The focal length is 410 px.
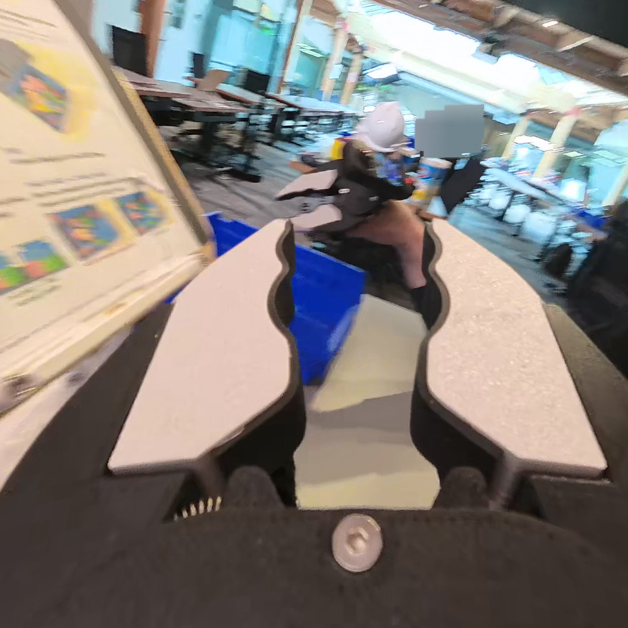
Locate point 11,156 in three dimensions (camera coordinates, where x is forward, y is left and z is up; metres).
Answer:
(0.273, 0.188, 0.104)

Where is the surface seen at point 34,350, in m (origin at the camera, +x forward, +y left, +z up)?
(0.249, 0.148, -0.015)

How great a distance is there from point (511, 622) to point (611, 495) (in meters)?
0.03

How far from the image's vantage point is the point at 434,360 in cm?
7.7

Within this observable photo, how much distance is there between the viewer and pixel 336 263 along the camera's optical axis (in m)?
0.69

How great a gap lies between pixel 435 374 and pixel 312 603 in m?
0.04

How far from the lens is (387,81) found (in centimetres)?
361.2

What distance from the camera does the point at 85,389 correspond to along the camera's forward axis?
0.263ft

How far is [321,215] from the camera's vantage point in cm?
52.2

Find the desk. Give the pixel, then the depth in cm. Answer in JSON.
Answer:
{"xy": [363, 366], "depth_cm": 63.1}

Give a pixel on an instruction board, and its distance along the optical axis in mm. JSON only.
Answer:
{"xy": [4, 165], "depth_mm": 266}

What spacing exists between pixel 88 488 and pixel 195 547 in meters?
0.02

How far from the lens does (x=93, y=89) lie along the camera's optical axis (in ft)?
1.17

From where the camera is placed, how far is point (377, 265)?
2.09m

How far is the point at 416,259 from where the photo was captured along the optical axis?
22.08 inches
